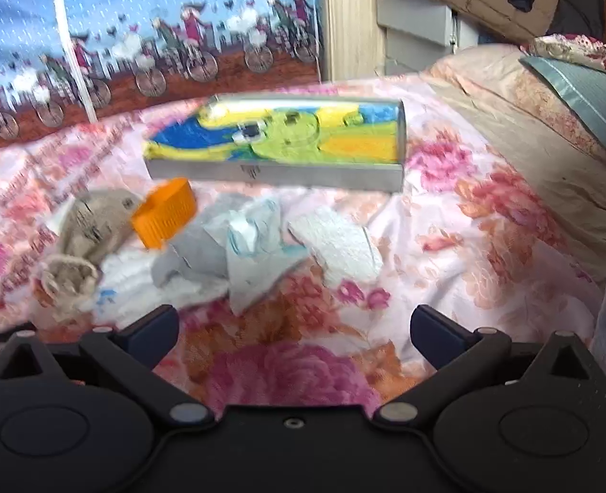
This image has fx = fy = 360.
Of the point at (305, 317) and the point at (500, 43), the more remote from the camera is the point at (500, 43).
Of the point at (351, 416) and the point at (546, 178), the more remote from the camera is the point at (546, 178).
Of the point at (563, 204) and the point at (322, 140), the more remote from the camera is the point at (322, 140).
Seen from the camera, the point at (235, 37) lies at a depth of one hundred centimetres.
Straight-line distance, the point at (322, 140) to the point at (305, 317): thirty-one centimetres.
